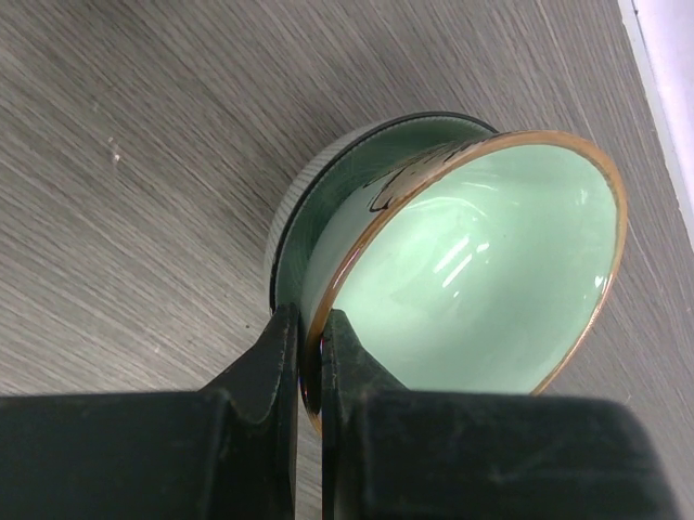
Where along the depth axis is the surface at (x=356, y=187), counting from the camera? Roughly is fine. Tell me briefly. Approximately 15 cm.
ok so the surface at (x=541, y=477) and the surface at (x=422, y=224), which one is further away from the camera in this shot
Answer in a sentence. The surface at (x=422, y=224) is further.
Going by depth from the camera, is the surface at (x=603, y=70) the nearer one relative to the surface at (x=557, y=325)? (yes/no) No.
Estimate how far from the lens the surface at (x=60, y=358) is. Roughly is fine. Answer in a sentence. It's roughly 18 cm from the lens.
